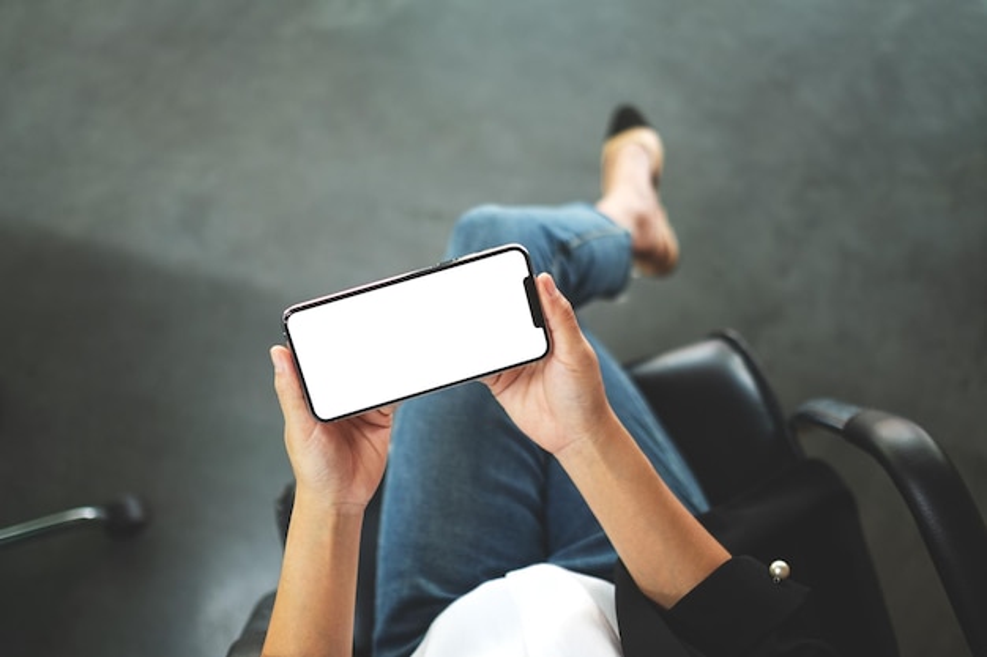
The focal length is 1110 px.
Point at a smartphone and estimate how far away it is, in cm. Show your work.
Location: (418, 333)
Edge pixels: (298, 367), (535, 298)
Span in the image = sqrt((535 - 298)^2 + (367 - 298)^2) = 247 px
Physical span: about 14.0 cm
Depth = focal length * physical span / span in the image = 1110 * 14.0 / 247 = 62.9 cm
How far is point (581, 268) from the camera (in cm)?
84.5
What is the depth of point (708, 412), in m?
0.829
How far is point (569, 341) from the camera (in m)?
0.617
